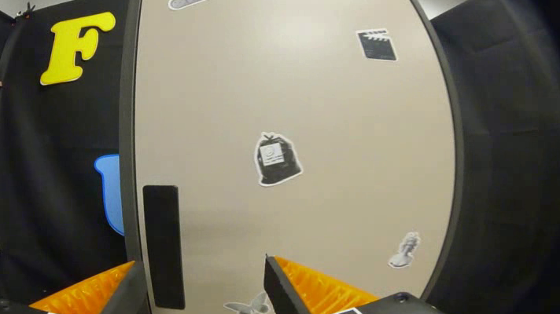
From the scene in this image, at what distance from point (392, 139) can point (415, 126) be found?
39 mm

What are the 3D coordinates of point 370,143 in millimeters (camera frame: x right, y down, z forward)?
(93, -14, 244)

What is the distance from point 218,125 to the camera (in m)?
0.22

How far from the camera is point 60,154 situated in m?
0.53

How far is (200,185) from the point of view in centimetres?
21.9

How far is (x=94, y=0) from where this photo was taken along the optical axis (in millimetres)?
577

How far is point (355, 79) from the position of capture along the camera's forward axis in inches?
9.57

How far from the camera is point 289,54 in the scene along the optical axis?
0.23 metres

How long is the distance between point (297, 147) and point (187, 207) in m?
0.12

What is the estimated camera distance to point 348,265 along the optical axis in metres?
0.24

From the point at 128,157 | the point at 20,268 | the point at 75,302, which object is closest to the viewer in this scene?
the point at 75,302

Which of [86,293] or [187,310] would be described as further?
[187,310]

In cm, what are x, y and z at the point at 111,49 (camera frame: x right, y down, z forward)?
(-51.5, -40.3, 60.6)

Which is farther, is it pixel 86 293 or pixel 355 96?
pixel 355 96

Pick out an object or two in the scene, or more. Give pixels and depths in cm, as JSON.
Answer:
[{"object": "cabinet door", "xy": [308, 95], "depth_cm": 23.6}, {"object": "dark handle", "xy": [163, 246], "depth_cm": 20.1}]

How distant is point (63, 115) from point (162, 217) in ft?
2.16

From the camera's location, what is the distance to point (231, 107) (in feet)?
0.74

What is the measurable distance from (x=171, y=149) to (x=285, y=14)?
20.4cm
